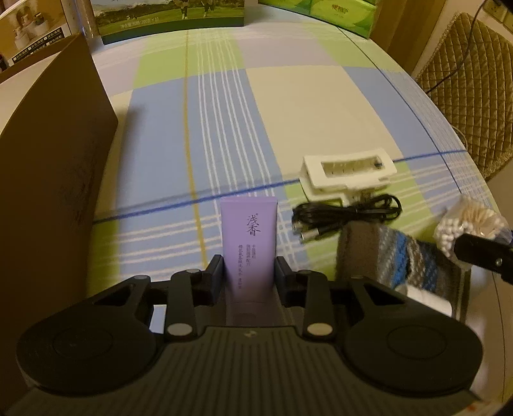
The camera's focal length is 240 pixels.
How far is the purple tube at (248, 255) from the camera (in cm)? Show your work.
Physical size ≈ 2.7 cm
Opposite edges: (223, 255), (274, 255)
Size in pixels = 274 - 223 = 51 px
Distance from the camera = focal length · physical size / size in pixels = 240 · 2.7 / 51 = 12.7 cm
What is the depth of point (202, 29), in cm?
33.0
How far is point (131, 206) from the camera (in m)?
0.184
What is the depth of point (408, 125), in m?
0.246
